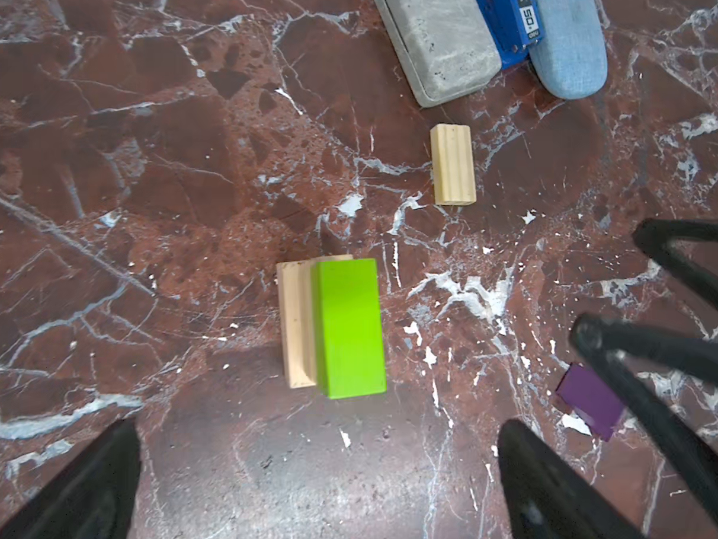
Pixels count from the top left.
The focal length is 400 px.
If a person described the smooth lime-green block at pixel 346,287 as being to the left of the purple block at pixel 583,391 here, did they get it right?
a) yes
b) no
a)
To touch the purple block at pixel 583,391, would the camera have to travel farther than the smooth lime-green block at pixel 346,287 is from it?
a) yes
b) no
a)
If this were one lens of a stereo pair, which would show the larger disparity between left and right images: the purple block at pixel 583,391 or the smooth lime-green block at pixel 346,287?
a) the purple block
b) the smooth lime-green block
b)
